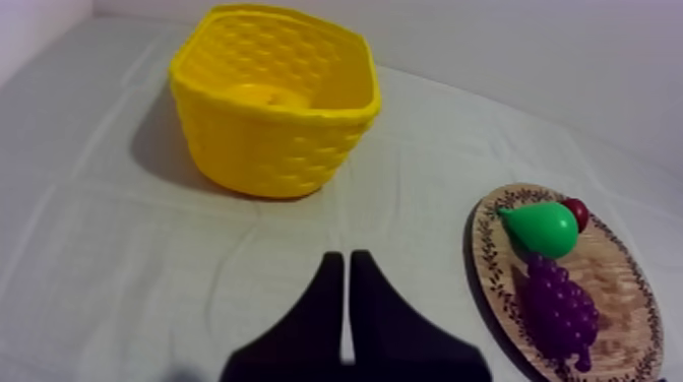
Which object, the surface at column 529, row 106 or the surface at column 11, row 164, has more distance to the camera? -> Between the surface at column 529, row 106 and the surface at column 11, row 164, the more distant from the lens is the surface at column 529, row 106.
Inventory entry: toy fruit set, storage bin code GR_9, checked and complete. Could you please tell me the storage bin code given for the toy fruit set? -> The storage bin code for the toy fruit set is GR_9.
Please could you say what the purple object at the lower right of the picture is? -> A toy bunch of grapes
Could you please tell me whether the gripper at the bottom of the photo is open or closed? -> Nearly or fully closed
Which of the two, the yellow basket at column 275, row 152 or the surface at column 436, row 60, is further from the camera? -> Out of the yellow basket at column 275, row 152 and the surface at column 436, row 60, the one further from the camera is the surface at column 436, row 60.
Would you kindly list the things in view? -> Basket, oval wooden board, toy fruit, gripper
